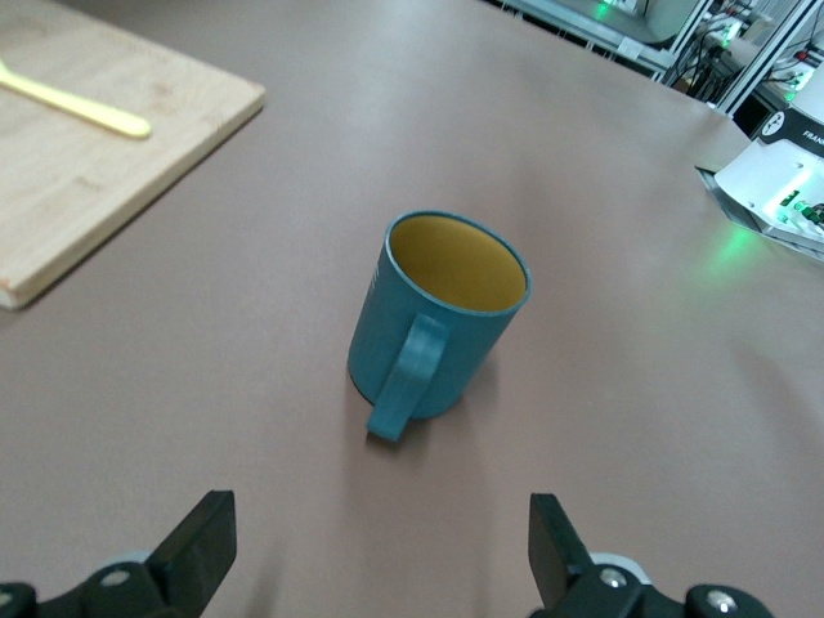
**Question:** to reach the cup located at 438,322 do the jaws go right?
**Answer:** Yes.

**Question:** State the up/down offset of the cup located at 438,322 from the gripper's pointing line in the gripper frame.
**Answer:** Up by 5.2 cm.

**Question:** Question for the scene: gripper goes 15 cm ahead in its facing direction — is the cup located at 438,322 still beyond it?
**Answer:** No.

